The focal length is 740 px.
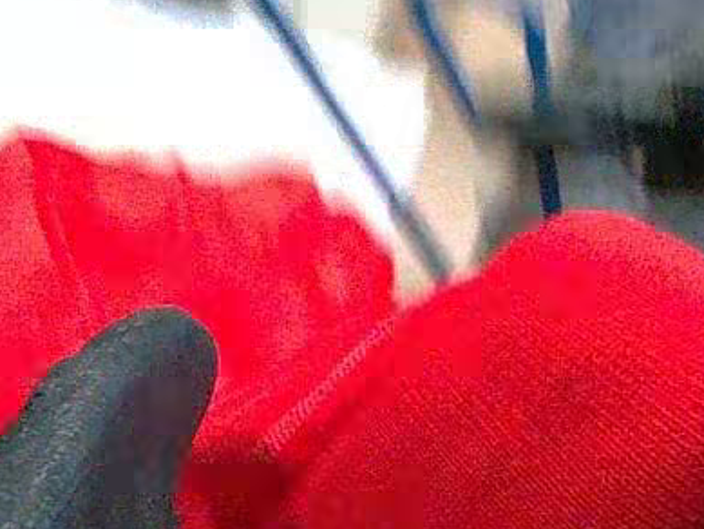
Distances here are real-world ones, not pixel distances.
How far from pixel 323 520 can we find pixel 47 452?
54 millimetres

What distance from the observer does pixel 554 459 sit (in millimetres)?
80

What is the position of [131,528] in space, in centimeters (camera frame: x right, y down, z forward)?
(-2.2, 2.7, 7.5)

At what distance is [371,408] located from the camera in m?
0.11

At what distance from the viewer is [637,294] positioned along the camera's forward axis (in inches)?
3.25

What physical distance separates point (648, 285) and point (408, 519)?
1.70 inches

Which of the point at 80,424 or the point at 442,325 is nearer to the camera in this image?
the point at 80,424

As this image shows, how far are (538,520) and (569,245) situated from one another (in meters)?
0.04

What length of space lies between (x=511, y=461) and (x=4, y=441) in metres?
0.05

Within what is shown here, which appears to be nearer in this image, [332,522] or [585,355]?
[585,355]

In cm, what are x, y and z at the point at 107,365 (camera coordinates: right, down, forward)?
(-2.5, 1.0, 7.6)

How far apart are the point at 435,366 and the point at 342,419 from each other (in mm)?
24

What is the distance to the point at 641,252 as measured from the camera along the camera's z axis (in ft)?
0.30

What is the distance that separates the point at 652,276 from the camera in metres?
0.09

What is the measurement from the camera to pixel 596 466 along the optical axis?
76 millimetres

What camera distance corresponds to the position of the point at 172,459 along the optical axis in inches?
3.53

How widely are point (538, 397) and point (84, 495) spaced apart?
4.9 cm

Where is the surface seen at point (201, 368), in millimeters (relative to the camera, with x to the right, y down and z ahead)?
(-20, 14, 97)

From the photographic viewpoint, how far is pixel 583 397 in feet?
0.26

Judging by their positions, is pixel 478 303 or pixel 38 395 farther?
pixel 478 303

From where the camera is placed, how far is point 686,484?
0.07 metres
